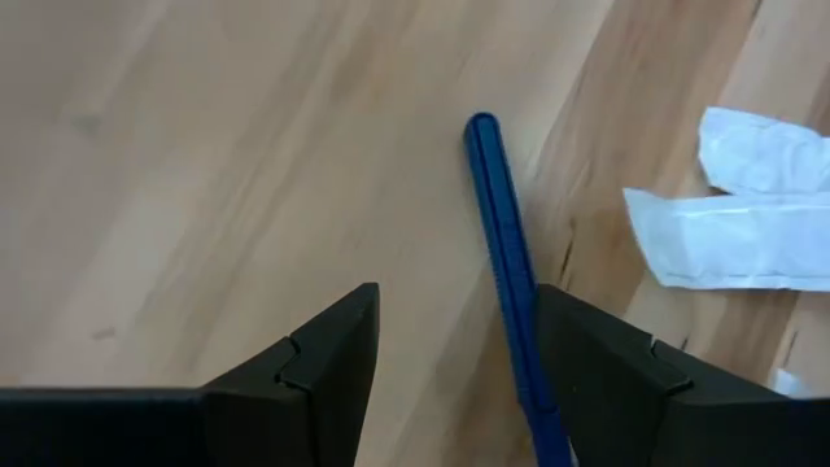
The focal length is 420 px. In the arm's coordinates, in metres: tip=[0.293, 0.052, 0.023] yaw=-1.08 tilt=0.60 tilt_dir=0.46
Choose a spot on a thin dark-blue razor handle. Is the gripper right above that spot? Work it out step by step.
Thin dark-blue razor handle: pixel (510, 260)
Going straight down, the gripper lands at: (451, 314)
Offset right in the picture ≈ 0.016 m
Offset up in the picture ≈ 0.015 m
Picture right, in the arm's axes = (cos(yaw), sin(yaw)) = (cos(-1.08), sin(-1.08)) = (0.471, -0.882)
Picture up, in the arm's axes = (-sin(yaw), cos(yaw)) = (0.882, 0.471)
Move = offset right × picture right + offset up × picture up = 0.016 × (0.471, -0.882) + 0.015 × (0.882, 0.471) = (0.021, -0.007) m
Target = tip + move = (0.293, 0.052) + (0.021, -0.007) = (0.314, 0.045) m
Length of the move = √(0.021² + (-0.007)²) = 0.022 m
Lined up (within 0.02 m)? 0.022 ≥ 0.02, so no
